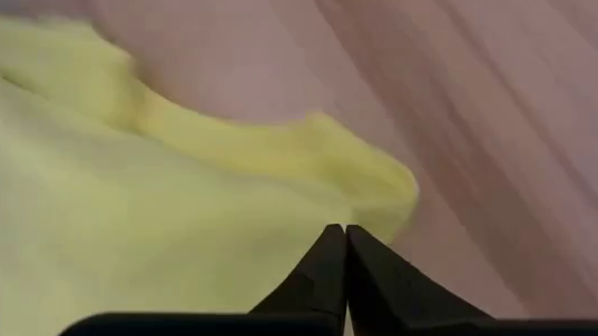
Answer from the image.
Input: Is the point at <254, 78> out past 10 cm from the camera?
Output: yes
